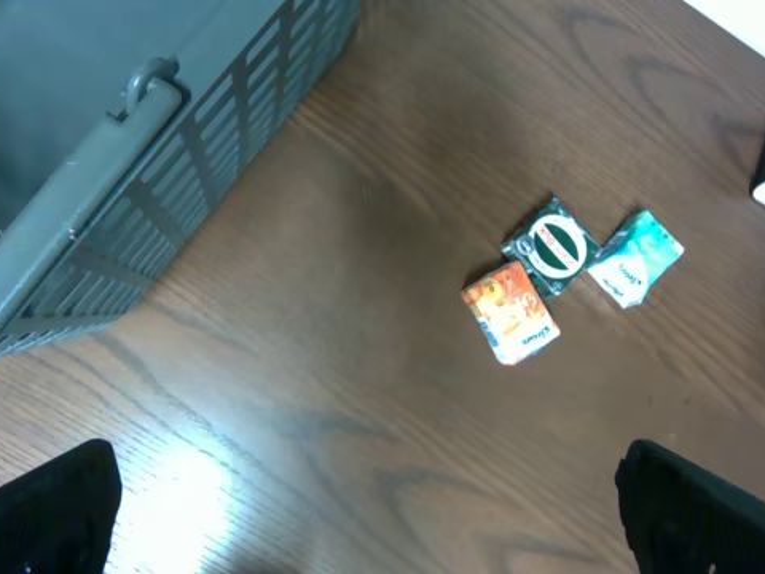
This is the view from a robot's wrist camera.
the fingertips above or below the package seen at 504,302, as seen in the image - Below
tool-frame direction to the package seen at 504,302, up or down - Down
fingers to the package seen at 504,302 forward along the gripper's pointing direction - 0.31 metres
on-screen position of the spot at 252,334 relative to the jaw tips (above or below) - Above
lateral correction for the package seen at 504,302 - Right: 0.12 metres
